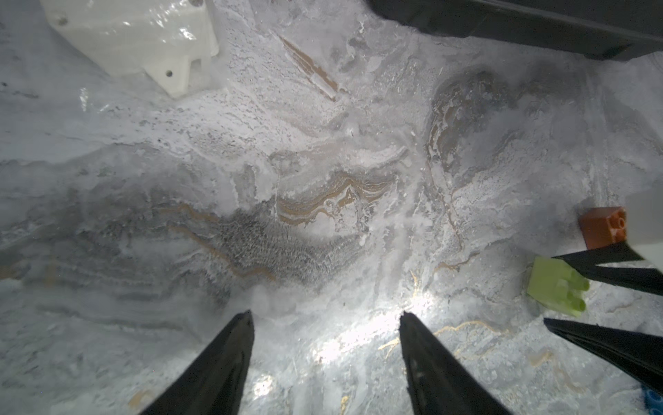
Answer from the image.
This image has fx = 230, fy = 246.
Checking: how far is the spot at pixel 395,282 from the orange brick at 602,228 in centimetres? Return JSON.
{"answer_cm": 20.9}
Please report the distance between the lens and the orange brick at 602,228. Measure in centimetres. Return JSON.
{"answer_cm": 20.8}
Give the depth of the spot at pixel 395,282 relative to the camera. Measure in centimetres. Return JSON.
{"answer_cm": 15.7}
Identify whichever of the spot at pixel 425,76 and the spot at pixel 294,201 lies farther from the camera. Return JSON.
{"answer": "spot at pixel 425,76"}
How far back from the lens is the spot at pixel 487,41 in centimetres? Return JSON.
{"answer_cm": 20.7}
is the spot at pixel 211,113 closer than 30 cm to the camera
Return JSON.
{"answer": true}
